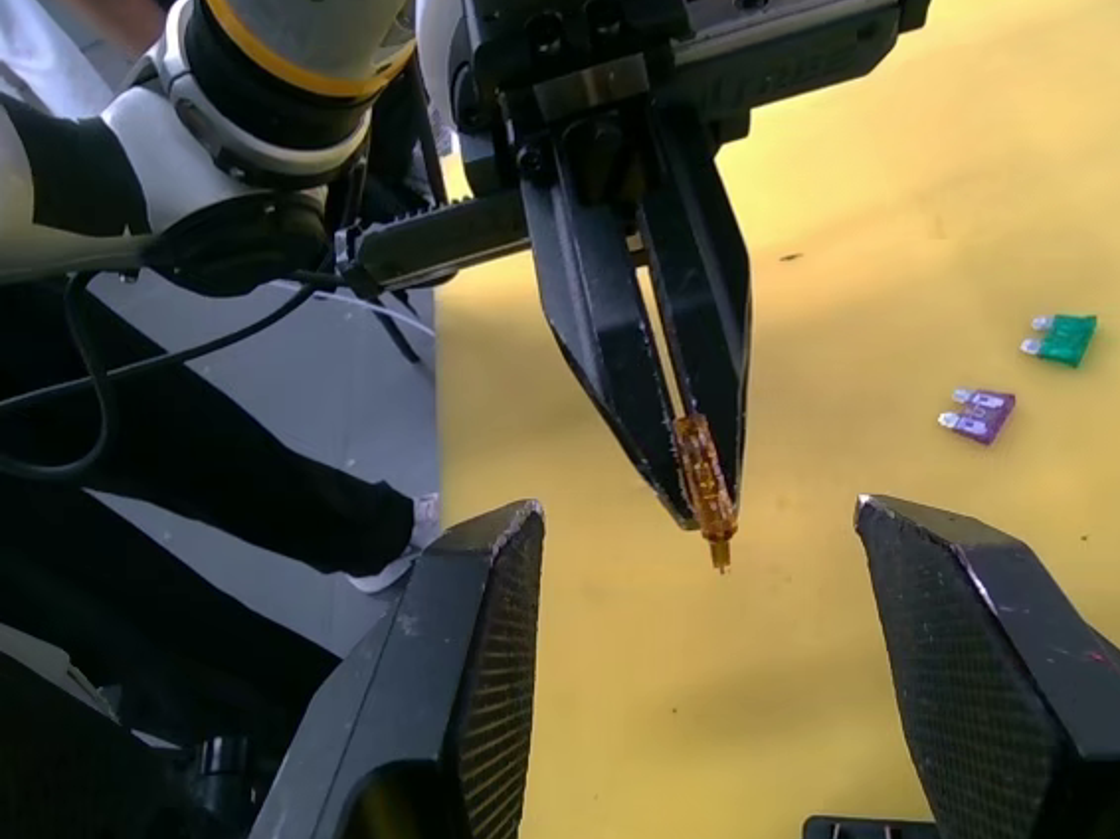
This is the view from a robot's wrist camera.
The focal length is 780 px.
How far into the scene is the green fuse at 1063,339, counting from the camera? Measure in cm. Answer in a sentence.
From where the picture was taken, the green fuse at 1063,339 is about 24.8 cm away.
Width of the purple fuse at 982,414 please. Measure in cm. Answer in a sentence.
For the purple fuse at 982,414, the width is 1.8 cm.
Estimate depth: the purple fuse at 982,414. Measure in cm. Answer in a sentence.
Relative to the camera, the purple fuse at 982,414 sits at a depth of 24.4 cm.
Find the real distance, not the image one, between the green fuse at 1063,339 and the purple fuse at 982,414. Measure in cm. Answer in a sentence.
Going straight from the green fuse at 1063,339 to the purple fuse at 982,414 covers 3.8 cm.
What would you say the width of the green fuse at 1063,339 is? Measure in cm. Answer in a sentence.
A gripper closing on the green fuse at 1063,339 needs an opening of about 1.8 cm.
